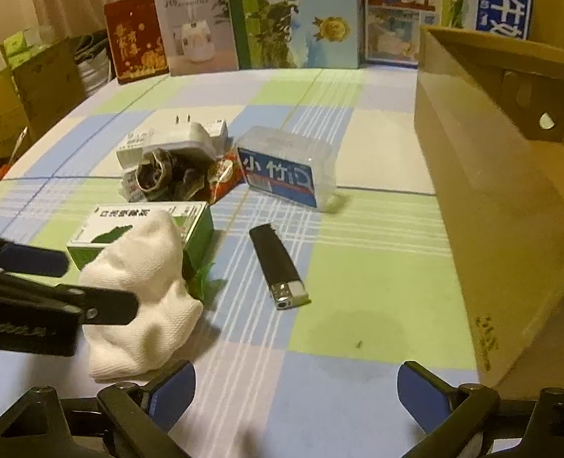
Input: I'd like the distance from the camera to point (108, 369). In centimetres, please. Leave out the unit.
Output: 20.8
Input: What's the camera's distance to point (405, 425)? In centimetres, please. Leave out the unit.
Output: 17.9
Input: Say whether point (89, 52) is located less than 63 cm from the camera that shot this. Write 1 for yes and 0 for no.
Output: 0
